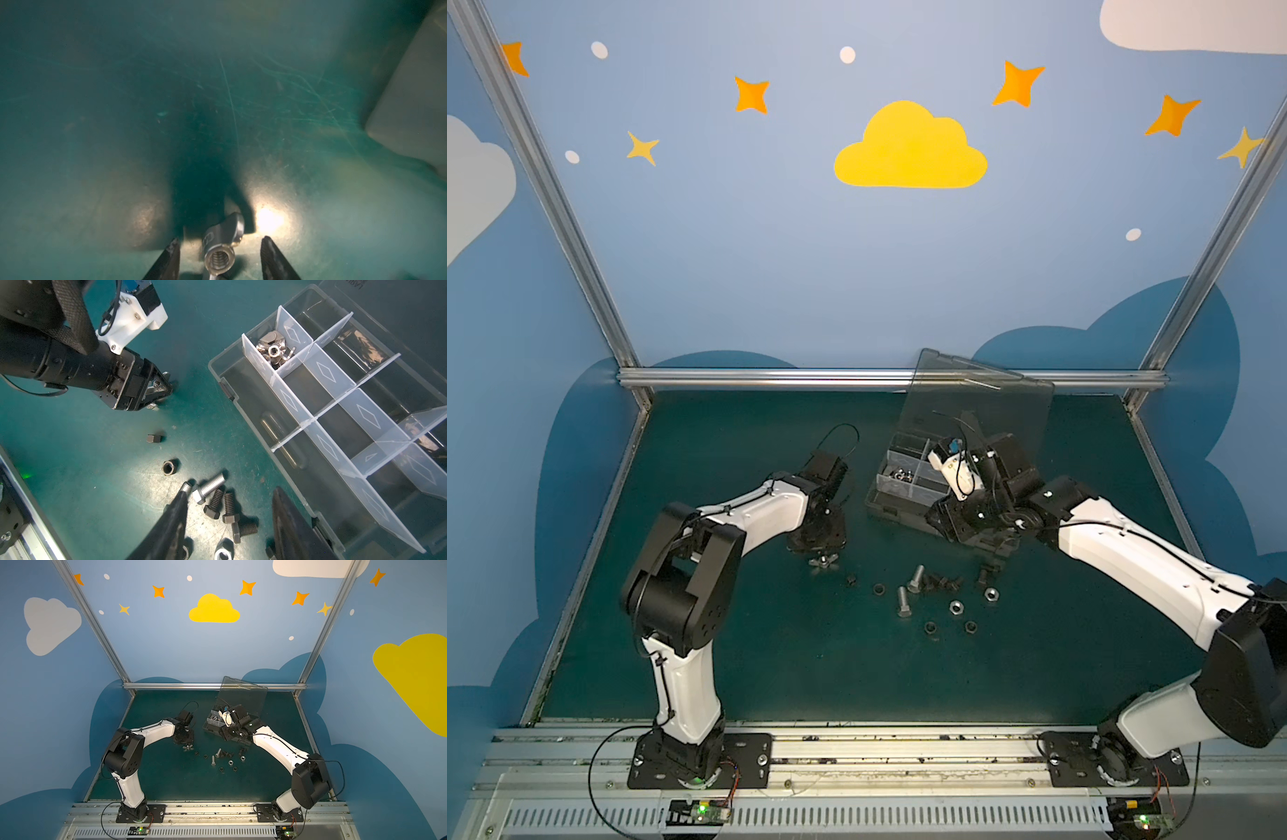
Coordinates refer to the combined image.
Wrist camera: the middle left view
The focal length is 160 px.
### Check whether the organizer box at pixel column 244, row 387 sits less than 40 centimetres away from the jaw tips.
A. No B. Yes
B. Yes

